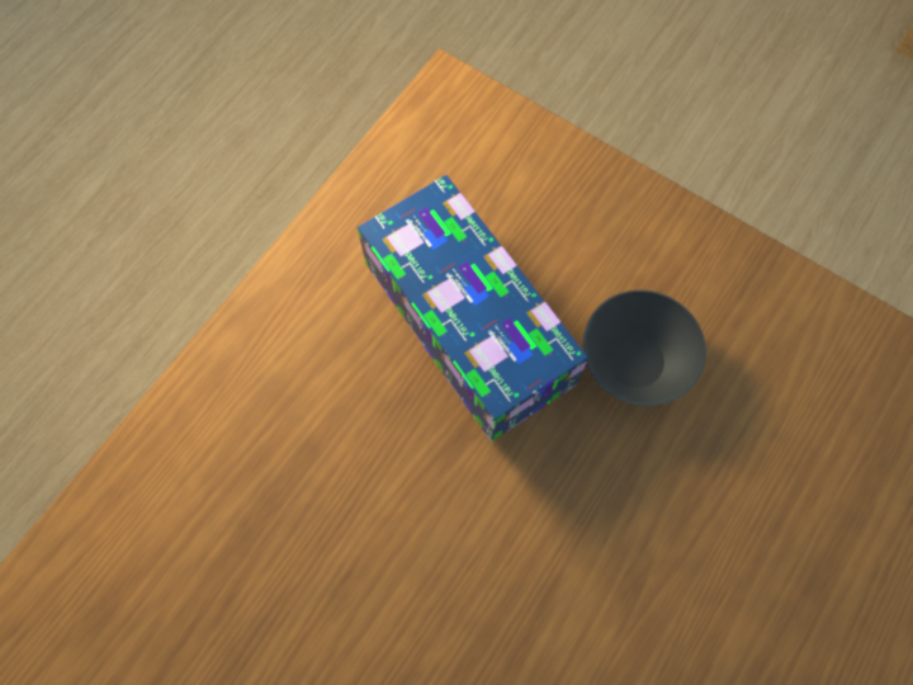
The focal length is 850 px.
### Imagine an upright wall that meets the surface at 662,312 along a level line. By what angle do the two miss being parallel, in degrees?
~33°.

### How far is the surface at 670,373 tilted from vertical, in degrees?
~47°.

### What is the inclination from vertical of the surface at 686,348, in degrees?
~36°.

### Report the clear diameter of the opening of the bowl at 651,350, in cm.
~10.6 cm.

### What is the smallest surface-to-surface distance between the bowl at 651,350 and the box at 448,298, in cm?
~0.6 cm.

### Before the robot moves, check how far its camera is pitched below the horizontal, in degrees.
~70°.

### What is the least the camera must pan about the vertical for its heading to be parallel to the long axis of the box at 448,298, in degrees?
~34°.

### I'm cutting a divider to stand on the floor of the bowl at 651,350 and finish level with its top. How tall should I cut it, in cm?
~3.9 cm.

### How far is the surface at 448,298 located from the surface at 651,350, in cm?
~20.6 cm.

